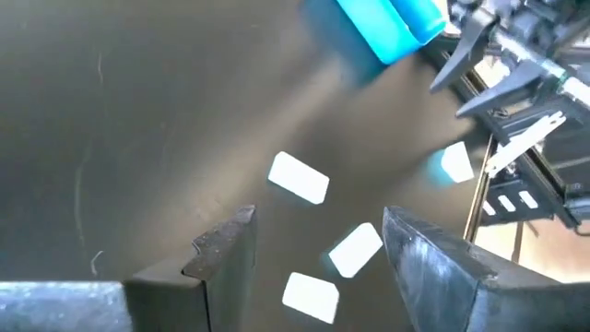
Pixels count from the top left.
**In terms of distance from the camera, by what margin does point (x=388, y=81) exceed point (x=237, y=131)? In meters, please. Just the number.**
0.160

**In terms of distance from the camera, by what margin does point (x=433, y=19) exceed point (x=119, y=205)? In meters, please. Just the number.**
0.251

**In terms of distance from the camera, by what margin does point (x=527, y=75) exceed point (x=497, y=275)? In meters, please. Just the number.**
0.206

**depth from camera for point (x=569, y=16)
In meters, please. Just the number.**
0.253

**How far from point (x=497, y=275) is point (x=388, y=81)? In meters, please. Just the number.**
0.444

